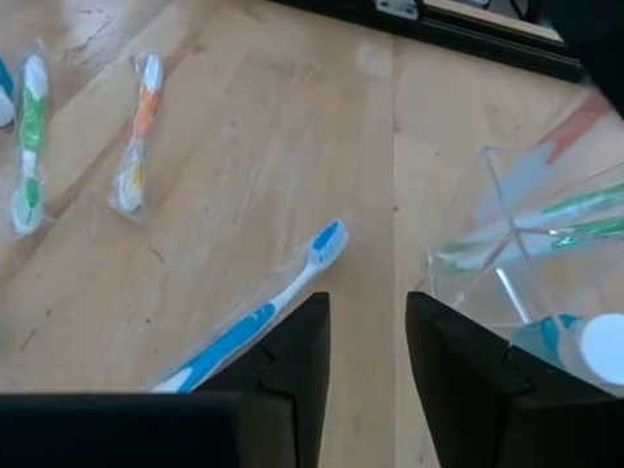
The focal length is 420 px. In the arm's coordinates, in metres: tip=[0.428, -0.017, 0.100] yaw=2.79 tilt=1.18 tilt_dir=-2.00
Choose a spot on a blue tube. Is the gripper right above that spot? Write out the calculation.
Blue tube: pixel (605, 350)
Spot straight below the gripper: (304, 444)
Gap right in the image ≈ 0.083 m
Gap up in the image ≈ 0.005 m
Image right, in the arm's axes = (cos(yaw), sin(yaw)) = (cos(2.79), sin(2.79)) = (-0.939, 0.344)
Image up, in the arm's axes = (-sin(yaw), cos(yaw)) = (-0.344, -0.939)
Move = gap right × image right + gap up × image up = 0.083 × (-0.939, 0.344) + 0.005 × (-0.344, -0.939) = (-0.080, 0.024) m
New position = tip + move = (0.428, -0.017) + (-0.080, 0.024) = (0.348, 0.007) m
Length of the move = √((-0.080)² + 0.024²) = 0.084 m
Lined up (within 0.02 m)? 0.084 ≥ 0.02, so no
